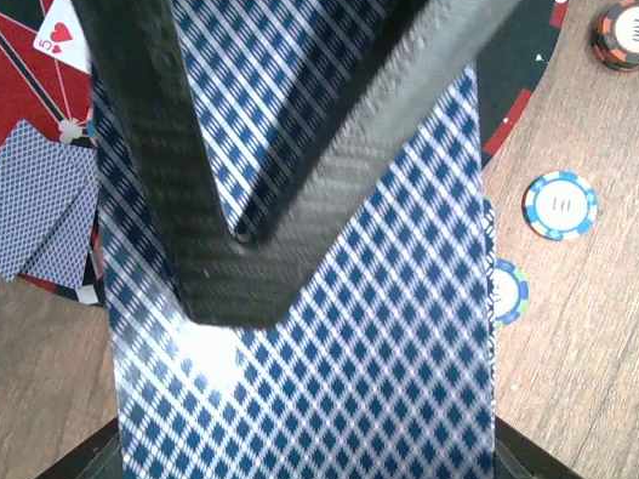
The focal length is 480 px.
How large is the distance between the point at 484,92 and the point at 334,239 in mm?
252

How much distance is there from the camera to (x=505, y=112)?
28.5 cm

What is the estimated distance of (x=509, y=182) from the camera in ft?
0.931

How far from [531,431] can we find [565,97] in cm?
19.6

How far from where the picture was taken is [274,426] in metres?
0.072

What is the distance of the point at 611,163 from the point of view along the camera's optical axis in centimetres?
28.2

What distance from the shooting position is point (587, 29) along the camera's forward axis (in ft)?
0.947

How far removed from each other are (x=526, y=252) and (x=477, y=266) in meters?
0.230

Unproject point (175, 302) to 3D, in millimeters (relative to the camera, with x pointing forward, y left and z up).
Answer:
(72, 22, -10)

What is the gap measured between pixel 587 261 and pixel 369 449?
0.256 meters

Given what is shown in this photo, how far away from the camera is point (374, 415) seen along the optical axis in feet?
0.231

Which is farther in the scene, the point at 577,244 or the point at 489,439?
the point at 577,244

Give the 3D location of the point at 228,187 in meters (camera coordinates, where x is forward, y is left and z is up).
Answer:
(0.072, 0.014, 0.008)

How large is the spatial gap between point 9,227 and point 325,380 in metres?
0.295

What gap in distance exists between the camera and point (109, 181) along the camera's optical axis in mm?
70

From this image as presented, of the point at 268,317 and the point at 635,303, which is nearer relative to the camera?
the point at 268,317

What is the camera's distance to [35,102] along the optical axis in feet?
0.988

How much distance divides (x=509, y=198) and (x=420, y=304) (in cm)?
23.5

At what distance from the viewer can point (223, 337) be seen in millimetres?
72

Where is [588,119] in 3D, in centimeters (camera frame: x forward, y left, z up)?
(28.5, -15.8, 7.0)

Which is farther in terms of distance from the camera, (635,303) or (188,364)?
(635,303)
